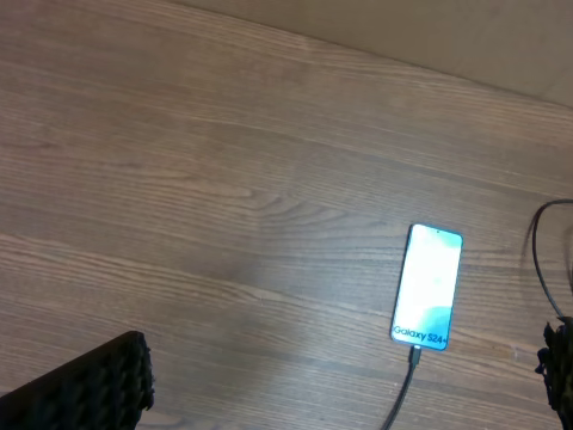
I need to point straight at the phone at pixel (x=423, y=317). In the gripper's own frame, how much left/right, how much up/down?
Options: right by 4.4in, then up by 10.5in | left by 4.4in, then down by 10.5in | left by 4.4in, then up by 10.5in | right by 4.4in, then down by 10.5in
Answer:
right by 4.4in, then down by 10.5in
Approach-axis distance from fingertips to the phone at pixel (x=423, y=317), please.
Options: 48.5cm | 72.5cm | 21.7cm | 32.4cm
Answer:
32.4cm
